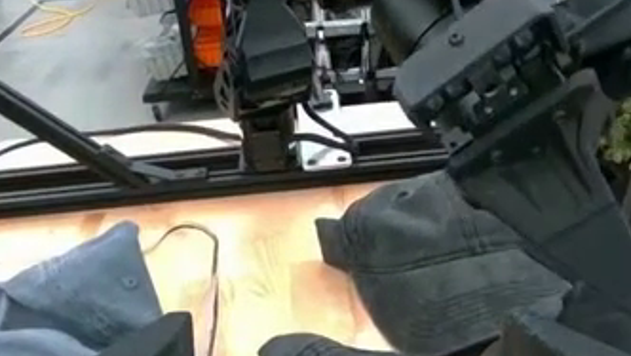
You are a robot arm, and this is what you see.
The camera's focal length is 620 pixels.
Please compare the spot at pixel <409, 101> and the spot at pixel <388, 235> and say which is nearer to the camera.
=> spot at pixel <409, 101>
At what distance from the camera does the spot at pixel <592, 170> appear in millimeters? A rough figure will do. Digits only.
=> 215
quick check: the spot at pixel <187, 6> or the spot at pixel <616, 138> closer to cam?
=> spot at pixel <616, 138>
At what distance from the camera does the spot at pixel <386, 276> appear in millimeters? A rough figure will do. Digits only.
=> 471
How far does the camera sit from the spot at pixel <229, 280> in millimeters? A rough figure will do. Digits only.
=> 518
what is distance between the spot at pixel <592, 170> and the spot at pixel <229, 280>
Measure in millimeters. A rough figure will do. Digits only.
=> 359
